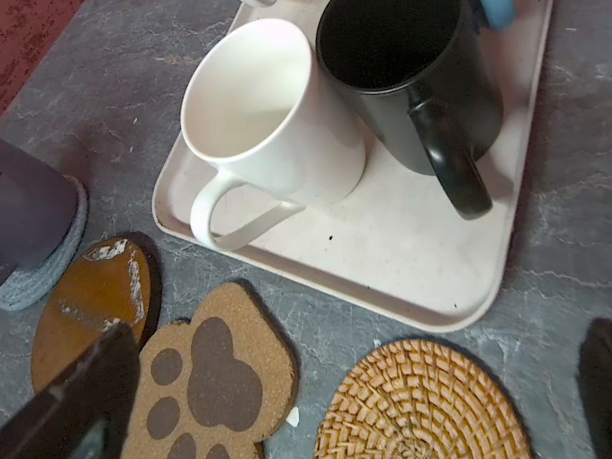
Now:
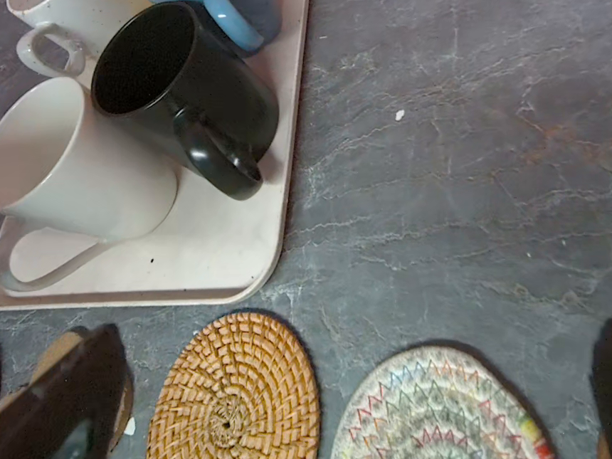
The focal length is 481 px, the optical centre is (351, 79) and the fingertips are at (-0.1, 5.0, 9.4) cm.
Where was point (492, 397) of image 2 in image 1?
out of view
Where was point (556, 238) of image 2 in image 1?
out of view
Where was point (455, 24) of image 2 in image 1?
out of view
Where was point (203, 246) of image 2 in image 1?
[394, 244]
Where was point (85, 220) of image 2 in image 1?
[274, 181]
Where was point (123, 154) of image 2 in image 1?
[333, 124]
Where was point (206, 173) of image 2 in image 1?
[443, 181]
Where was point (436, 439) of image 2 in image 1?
out of view
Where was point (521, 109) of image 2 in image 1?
out of view
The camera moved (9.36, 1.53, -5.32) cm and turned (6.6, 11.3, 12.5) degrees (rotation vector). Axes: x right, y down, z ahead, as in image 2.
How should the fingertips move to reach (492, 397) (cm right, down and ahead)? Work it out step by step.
Match in image 1: out of view, so can't triangulate
Estimated depth: about 21.9 cm
Right of the camera: about 6.5 cm
Down from the camera: about 13.6 cm
From the fingertips = (right, down, depth) - fingertips = (6.5, 13.6, 21.9) - (-0.1, 5.0, 9.4) = (6.6, 8.6, 12.5) cm
Would closing now pinch that exact spot? no
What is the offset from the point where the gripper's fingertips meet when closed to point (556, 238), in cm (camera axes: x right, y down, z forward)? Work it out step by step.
Match in image 1: out of view, so can't triangulate
Estimated depth: about 24.6 cm
Right of the camera: about 10.5 cm
Down from the camera: about 7.7 cm
From the fingertips = (right, down, depth) - fingertips = (10.5, 7.7, 24.6) - (-0.1, 5.0, 9.4) = (10.6, 2.7, 15.2) cm
Would closing now pinch that exact spot? no
